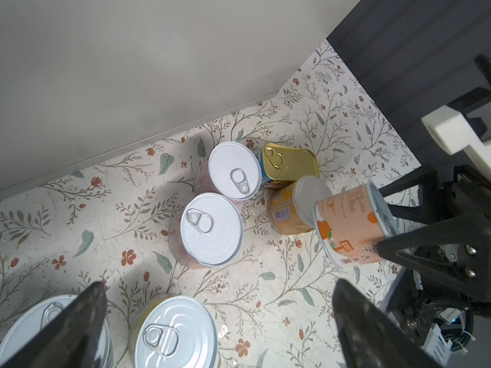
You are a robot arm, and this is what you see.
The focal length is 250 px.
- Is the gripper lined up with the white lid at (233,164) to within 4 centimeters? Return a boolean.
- false
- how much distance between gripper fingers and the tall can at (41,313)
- approximately 18.3 centimeters
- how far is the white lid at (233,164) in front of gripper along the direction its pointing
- approximately 21.5 centimeters
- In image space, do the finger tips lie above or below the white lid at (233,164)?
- below
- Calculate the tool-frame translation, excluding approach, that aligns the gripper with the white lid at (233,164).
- right by 2.3 centimeters, then down by 6.6 centimeters
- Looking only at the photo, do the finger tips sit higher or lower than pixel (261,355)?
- higher
